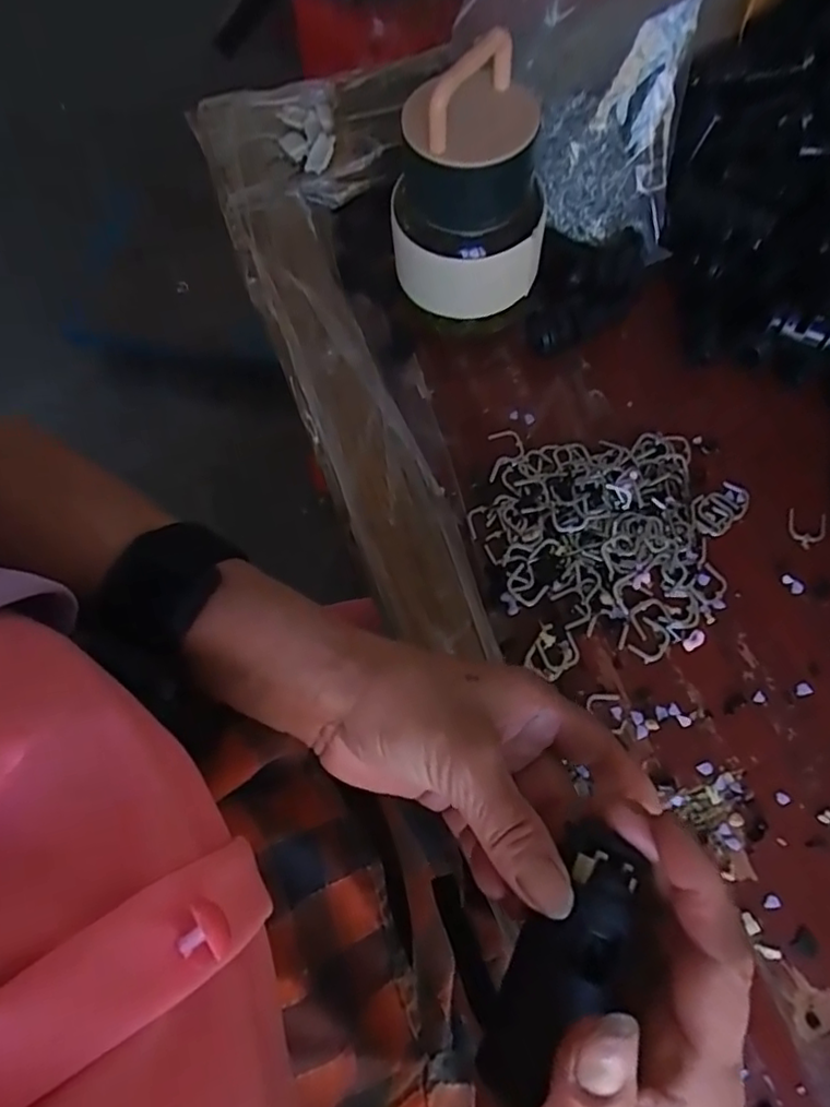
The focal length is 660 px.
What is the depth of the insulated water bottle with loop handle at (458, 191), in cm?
32.9
